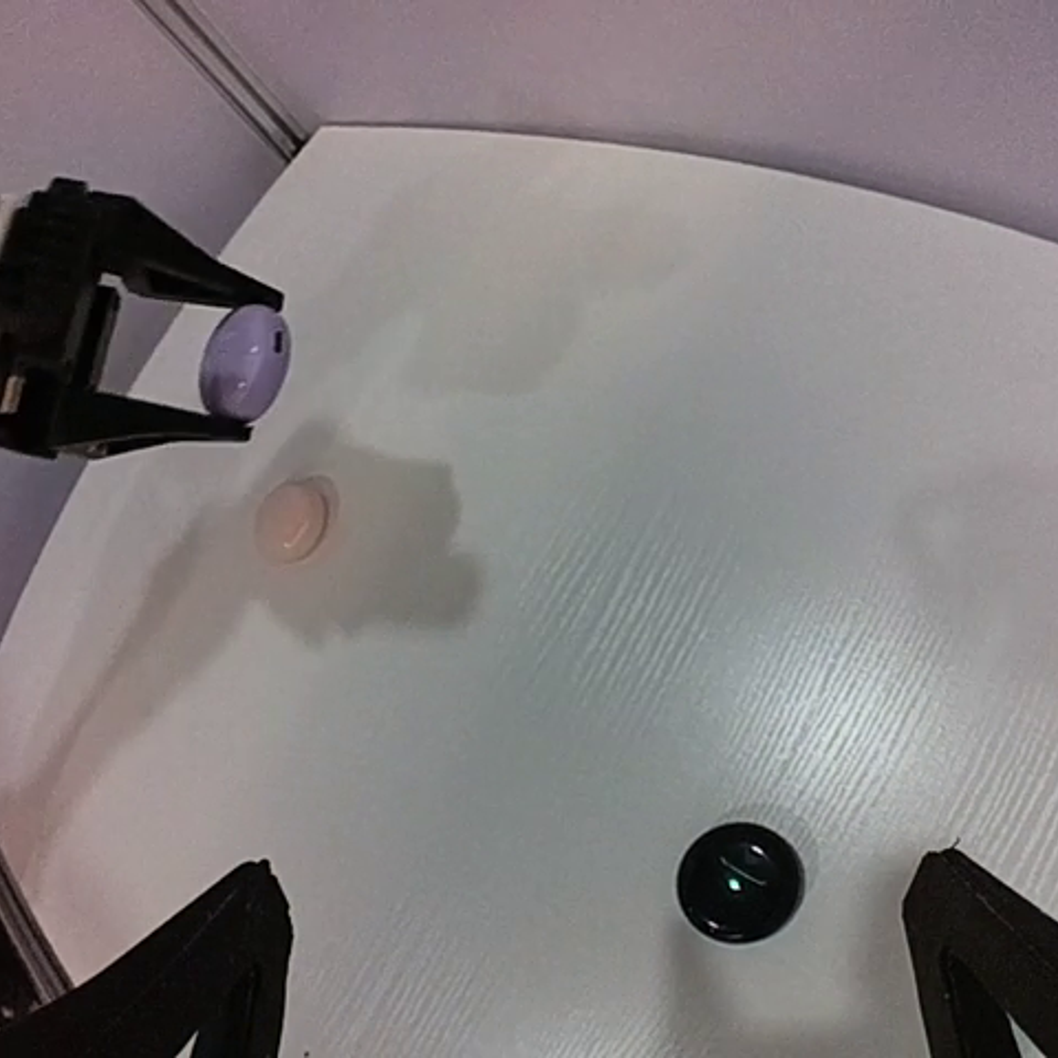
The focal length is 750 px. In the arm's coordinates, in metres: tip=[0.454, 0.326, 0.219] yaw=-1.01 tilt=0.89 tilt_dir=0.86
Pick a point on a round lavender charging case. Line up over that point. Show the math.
Round lavender charging case: at (245, 362)
Going straight down, the gripper lands at: (775, 852)
Offset right in the image ≈ -0.157 m
Offset up in the image ≈ 0.173 m
Image right, in the arm's axes = (cos(yaw), sin(yaw)) = (cos(-1.01), sin(-1.01)) = (0.532, -0.847)
Image up, in the arm's axes = (-sin(yaw), cos(yaw)) = (0.847, 0.532)
Move = offset right * image right + offset up * image up = -0.157 * (0.532, -0.847) + 0.173 * (0.847, 0.532) = (0.063, 0.225) m
Target = tip + move = (0.454, 0.326) + (0.063, 0.225) = (0.517, 0.551) m
Length of the move = sqrt(0.063^2 + 0.225^2) = 0.234 m
Lined up before the move (within 0.02 m)? 0.234 >= 0.02, so no
